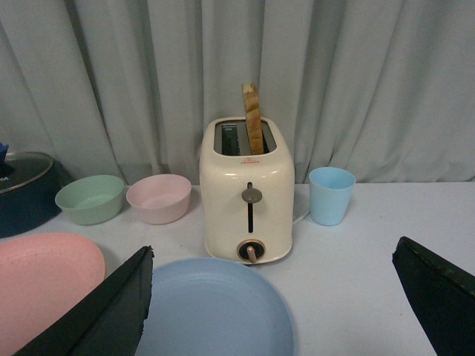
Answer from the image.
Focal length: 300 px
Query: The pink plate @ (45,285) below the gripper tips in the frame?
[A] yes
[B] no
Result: A
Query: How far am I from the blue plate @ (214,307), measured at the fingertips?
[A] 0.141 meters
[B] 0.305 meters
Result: B
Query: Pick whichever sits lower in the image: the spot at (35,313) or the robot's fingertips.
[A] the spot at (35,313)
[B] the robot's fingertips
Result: A
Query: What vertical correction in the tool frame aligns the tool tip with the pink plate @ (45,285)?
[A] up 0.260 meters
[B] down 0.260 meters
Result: B
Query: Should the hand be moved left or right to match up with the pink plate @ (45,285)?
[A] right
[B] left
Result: B
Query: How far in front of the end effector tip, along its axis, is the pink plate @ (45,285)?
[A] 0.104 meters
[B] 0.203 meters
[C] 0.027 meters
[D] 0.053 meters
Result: B
